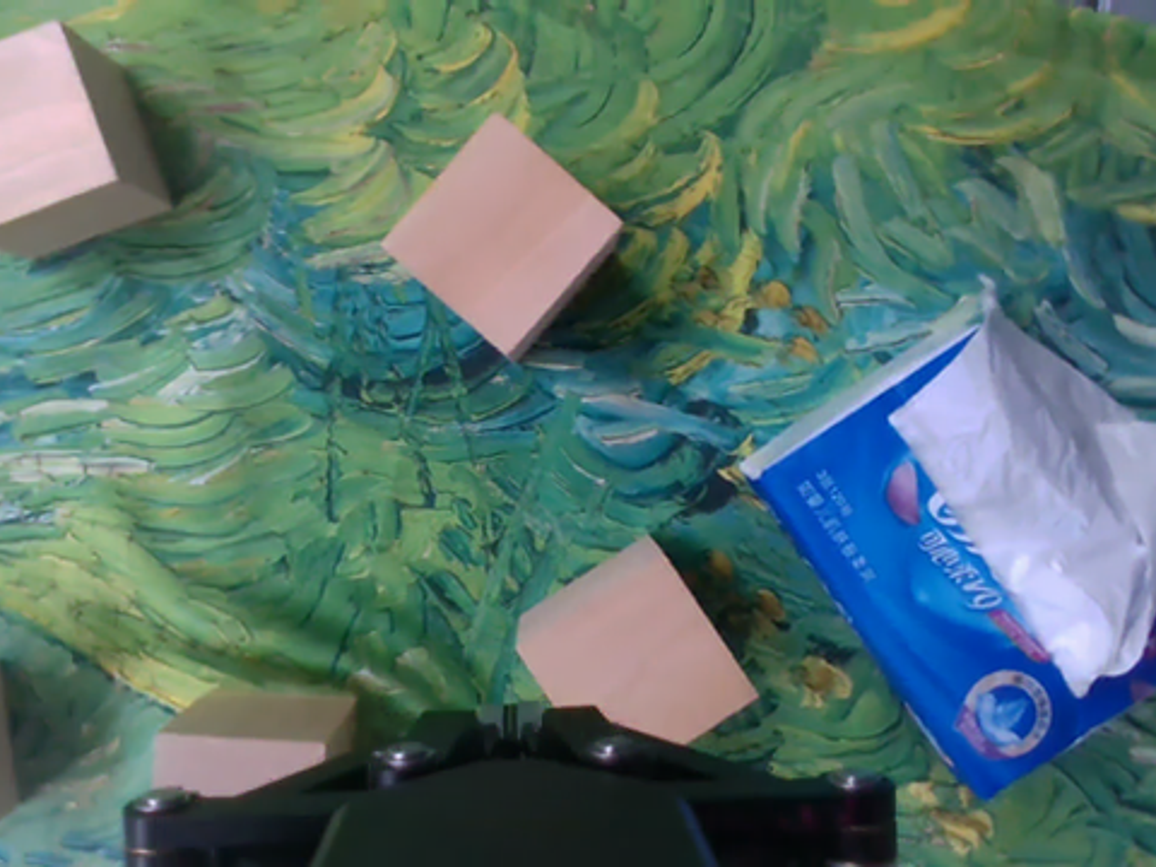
What's the depth of the block at x=504, y=237 in this frame?
A) 36.9 cm
B) 19.6 cm
Answer:
A
open gripper how much for the block at x=504, y=237?
A) 4.1 cm
B) 2.8 cm
C) 6.1 cm
Answer:
C
